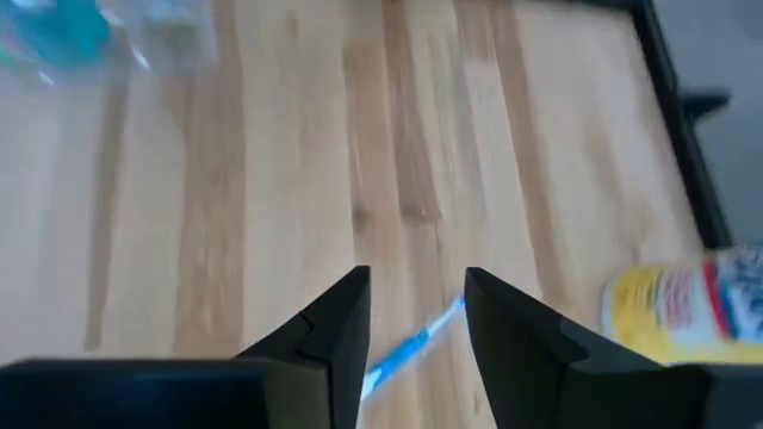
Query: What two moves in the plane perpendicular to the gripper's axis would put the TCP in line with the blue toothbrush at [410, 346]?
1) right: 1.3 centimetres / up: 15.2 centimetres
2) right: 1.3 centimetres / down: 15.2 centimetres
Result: 2)
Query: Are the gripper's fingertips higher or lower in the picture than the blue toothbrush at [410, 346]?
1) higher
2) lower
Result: 1)
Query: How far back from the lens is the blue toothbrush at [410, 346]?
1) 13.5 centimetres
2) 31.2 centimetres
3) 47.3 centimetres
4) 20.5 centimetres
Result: 2)
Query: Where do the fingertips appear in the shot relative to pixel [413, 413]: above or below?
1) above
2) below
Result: 1)
